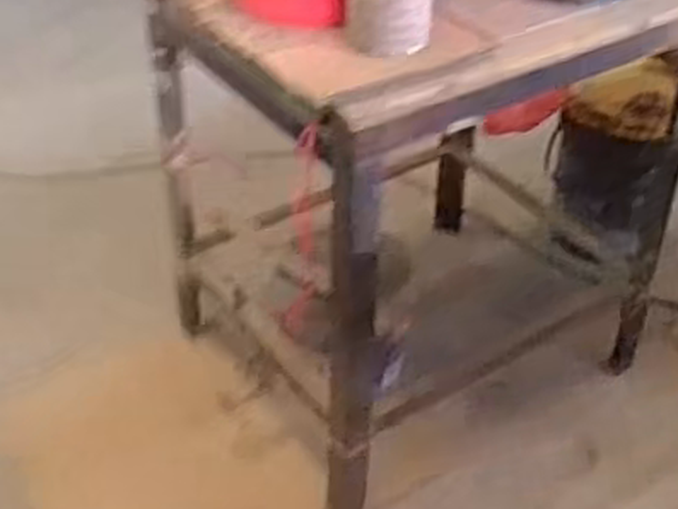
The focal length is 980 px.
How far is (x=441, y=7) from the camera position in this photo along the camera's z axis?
1436 mm

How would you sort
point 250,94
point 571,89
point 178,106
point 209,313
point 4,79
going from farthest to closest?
1. point 4,79
2. point 571,89
3. point 209,313
4. point 178,106
5. point 250,94

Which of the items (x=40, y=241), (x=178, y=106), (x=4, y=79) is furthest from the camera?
(x=4, y=79)

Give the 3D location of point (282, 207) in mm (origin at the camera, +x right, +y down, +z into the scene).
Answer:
(-98, -82, 1708)

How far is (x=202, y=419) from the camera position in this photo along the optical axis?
1.797 metres

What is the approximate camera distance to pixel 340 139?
1.187 m

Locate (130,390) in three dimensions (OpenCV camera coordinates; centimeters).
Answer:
(-37.8, 24.6, 179.1)

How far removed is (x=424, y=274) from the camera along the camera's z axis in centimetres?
216.6

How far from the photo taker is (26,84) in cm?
248.8

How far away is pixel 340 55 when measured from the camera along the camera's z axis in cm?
123.7

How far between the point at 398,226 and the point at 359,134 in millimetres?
1021

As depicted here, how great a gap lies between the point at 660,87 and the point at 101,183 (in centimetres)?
129.6

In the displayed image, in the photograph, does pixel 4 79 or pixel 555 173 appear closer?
pixel 555 173

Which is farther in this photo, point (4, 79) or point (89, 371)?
point (4, 79)

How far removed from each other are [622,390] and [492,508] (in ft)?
1.408

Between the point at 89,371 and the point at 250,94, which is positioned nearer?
the point at 250,94

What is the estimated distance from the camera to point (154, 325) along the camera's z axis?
6.764 ft

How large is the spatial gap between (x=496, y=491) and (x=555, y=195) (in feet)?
2.471

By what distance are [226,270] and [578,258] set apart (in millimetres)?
762

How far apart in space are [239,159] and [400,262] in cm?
32.8

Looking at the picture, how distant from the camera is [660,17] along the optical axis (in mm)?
1385

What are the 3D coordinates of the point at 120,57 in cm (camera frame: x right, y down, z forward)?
(-58.1, -52.5, 261.0)

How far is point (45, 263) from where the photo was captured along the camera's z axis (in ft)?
7.226
